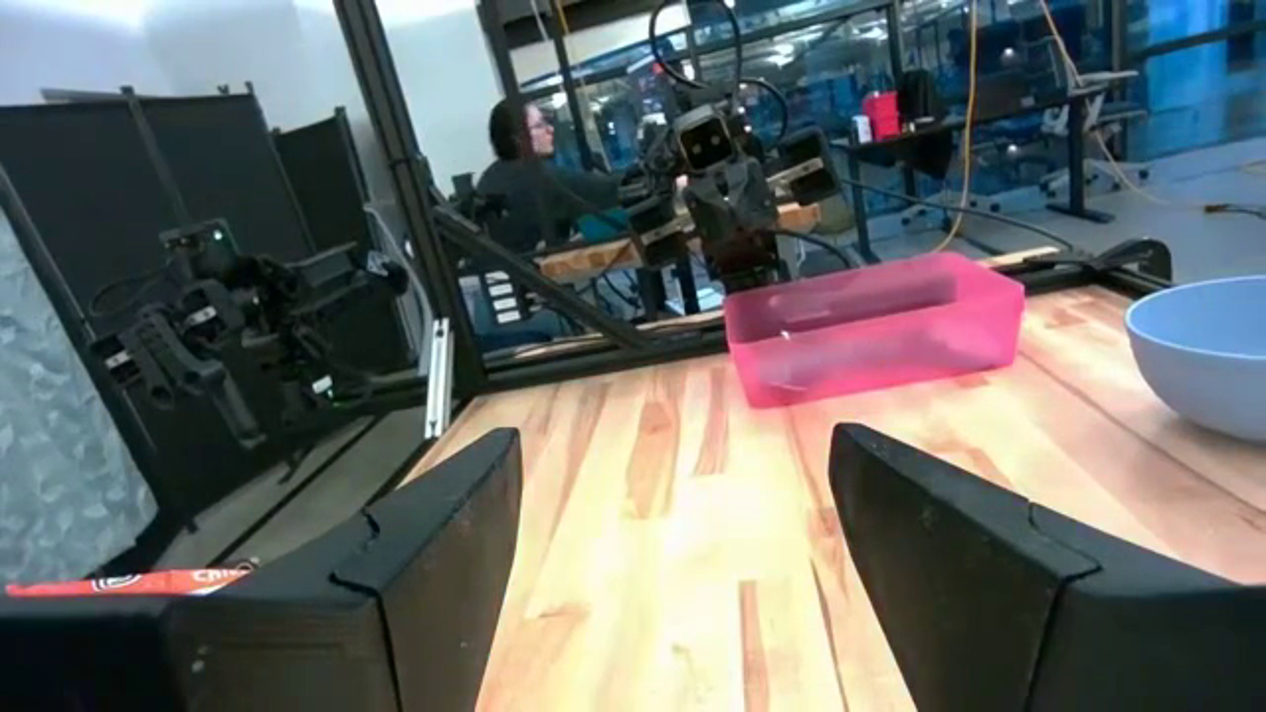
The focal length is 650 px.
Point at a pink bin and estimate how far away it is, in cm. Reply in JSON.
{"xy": [912, 319], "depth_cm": 54.6}
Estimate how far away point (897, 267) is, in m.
0.70
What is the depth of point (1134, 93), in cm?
430.2
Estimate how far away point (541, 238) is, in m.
2.07
